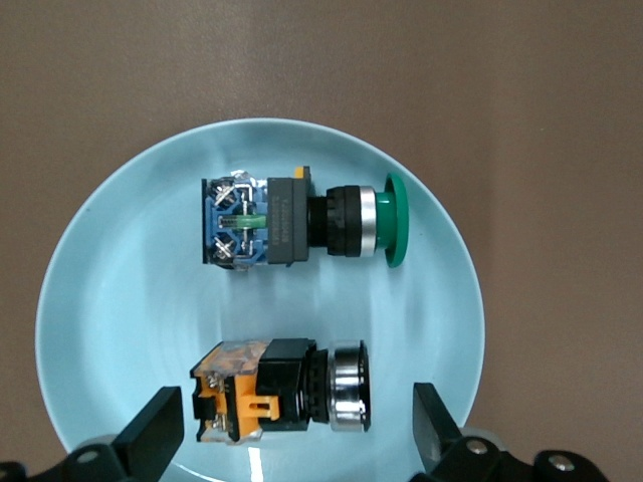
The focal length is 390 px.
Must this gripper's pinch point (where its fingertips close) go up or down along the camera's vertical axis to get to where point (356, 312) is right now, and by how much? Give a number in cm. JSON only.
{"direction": "up", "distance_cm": 3.2}

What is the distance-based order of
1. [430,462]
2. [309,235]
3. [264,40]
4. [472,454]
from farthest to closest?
1. [264,40]
2. [309,235]
3. [430,462]
4. [472,454]

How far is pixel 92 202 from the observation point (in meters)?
0.151

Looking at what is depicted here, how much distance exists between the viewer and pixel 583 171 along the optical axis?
0.183 m

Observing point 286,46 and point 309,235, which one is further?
point 286,46

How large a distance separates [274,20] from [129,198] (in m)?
0.100

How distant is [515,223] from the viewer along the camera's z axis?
18.2cm

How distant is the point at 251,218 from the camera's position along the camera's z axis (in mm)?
145

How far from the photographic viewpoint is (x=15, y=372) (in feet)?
0.570

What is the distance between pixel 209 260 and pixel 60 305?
0.069m

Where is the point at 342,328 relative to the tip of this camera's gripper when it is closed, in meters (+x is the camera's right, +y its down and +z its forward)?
(0.018, -0.024, 0.014)

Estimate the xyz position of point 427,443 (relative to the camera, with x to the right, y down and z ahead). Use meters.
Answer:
(0.034, 0.065, 0.128)

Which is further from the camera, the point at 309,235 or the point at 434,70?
the point at 434,70

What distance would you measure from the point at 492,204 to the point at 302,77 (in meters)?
0.105

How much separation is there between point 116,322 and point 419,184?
144mm

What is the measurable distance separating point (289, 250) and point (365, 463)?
0.369ft

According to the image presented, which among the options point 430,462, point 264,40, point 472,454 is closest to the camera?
point 472,454

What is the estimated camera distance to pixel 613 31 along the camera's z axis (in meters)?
0.180

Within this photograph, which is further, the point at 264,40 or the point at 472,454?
the point at 264,40

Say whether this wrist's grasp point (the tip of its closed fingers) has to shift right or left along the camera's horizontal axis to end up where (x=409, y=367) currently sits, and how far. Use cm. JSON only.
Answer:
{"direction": "right", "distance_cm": 5.0}

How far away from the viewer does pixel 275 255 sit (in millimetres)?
145

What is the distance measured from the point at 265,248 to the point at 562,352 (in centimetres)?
15.3

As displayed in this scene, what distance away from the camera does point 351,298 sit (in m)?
0.177

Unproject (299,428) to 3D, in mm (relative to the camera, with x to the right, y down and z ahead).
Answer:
(-9, 70, 147)

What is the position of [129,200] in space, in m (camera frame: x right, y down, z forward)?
(-0.082, -0.019, 0.161)

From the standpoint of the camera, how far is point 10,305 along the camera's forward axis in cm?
17.2

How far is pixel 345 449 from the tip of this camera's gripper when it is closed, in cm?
4.3
